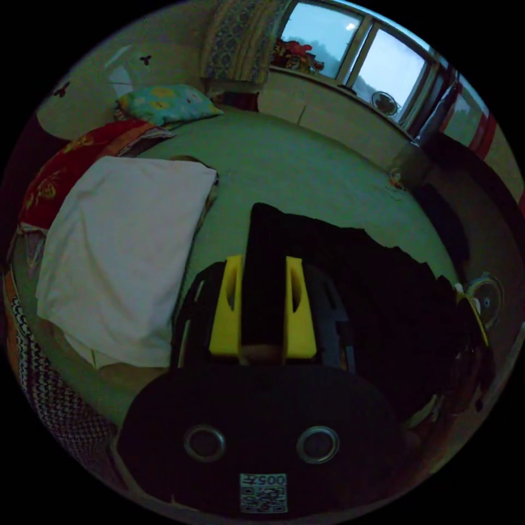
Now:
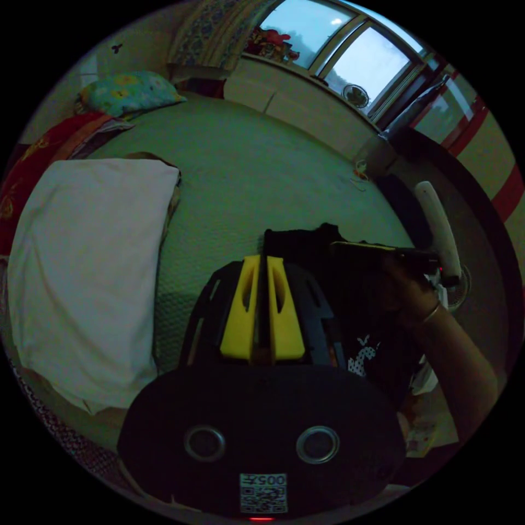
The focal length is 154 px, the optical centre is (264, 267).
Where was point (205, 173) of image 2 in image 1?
[240, 176]
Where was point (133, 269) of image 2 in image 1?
[169, 245]
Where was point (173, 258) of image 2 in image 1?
[206, 244]
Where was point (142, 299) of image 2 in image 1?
[172, 270]
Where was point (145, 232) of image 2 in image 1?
[184, 217]
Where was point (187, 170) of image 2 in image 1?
[224, 173]
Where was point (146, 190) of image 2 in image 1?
[187, 185]
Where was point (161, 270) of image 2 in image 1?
[193, 253]
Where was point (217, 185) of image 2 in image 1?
[251, 187]
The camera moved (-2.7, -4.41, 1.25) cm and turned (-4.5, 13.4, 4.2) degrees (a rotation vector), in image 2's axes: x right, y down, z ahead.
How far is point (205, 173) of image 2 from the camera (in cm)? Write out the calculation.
Same point in image 1: (240, 176)
Lens distortion: too large to triangulate
Depth by eye ≈ 37.4 cm
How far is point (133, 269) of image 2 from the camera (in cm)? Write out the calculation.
Same point in image 1: (169, 245)
Lens distortion: too large to triangulate
Depth by eye ≈ 17.6 cm
